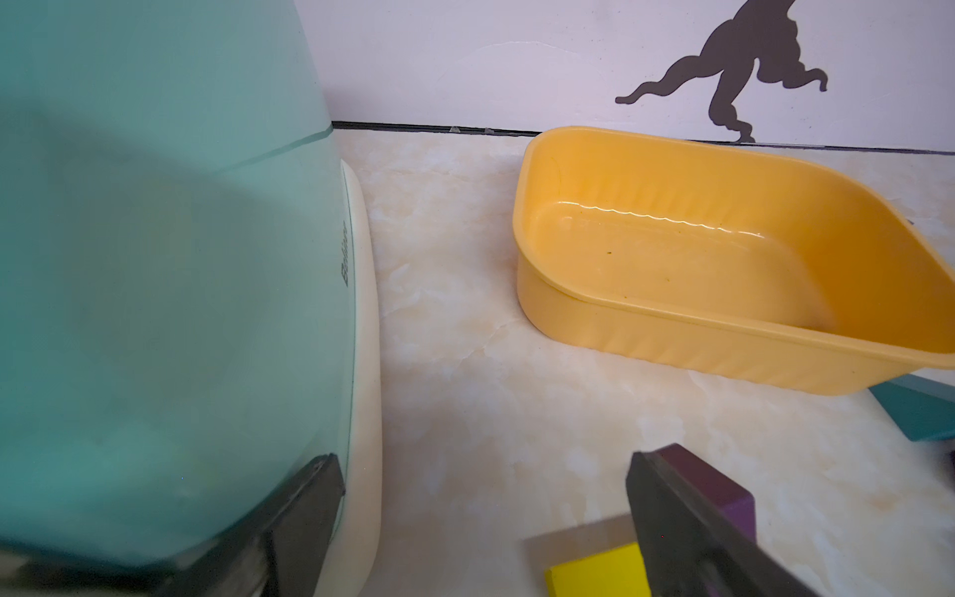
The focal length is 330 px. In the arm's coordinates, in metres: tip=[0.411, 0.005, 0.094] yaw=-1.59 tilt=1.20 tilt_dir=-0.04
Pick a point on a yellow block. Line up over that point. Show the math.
Yellow block: at (595, 572)
Spot straight below the gripper: (473, 525)
Error right in the image ≈ 0.049 m
Error up in the image ≈ -0.017 m
Image right, in the arm's axes = (cos(yaw), sin(yaw)) = (cos(-1.59), sin(-1.59)) = (-0.019, -1.000)
Image up, in the arm's axes = (-sin(yaw), cos(yaw)) = (1.000, -0.019)
Move = error right * image right + error up * image up = 0.049 * (-0.019, -1.000) + (-0.017) * (1.000, -0.019) = (-0.018, -0.049) m
New position = tip + move = (0.411, 0.005) + (-0.018, -0.049) = (0.393, -0.044) m
Length of the move = sqrt((-0.018)^2 + (-0.049)^2) = 0.052 m
Lined up before the move (within 0.02 m)? 0.052 >= 0.02, so no
